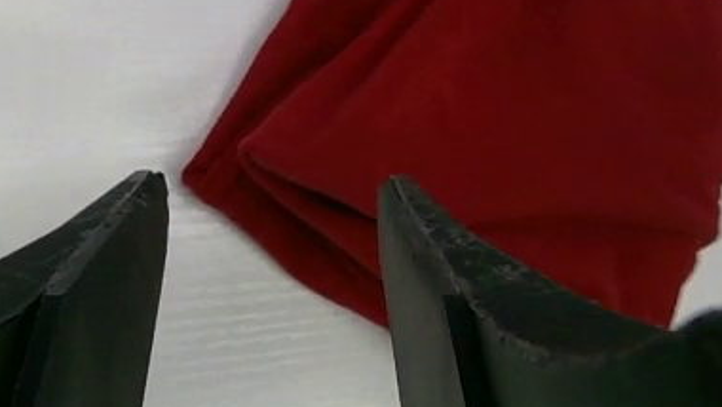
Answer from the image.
Horizontally speaking, is the cloth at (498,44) right of the tool tip? Return a boolean.
true

If we only count the gripper's forward direction, how far is the cloth from the fingertips?
about 0.102 meters

